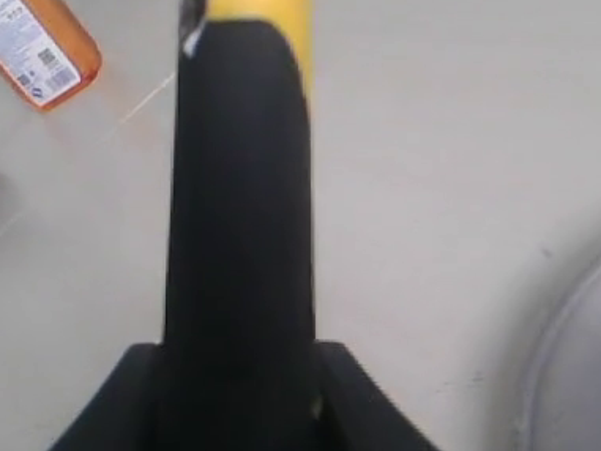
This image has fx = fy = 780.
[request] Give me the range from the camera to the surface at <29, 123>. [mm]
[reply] 823 mm
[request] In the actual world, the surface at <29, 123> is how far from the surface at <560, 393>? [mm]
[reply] 697 mm
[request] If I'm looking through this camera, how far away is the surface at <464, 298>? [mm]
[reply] 326 mm
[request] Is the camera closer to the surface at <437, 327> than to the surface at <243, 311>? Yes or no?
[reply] No
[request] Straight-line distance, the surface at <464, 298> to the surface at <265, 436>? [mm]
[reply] 253 mm
